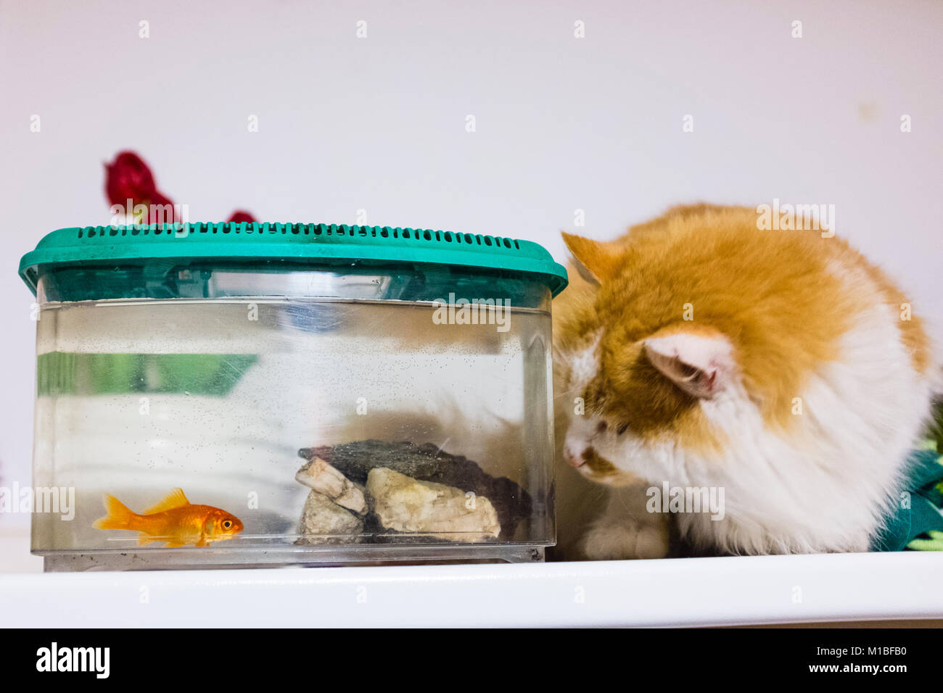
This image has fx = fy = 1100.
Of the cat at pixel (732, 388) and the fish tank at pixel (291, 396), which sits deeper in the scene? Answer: the cat
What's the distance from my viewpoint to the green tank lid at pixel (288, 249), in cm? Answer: 59.8 cm
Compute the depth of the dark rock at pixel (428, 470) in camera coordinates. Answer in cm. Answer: 61.7 cm
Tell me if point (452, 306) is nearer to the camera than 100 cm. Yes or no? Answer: yes
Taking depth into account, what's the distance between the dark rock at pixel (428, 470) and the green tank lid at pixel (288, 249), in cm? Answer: 14.6 cm
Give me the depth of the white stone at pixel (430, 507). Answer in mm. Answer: 610 mm
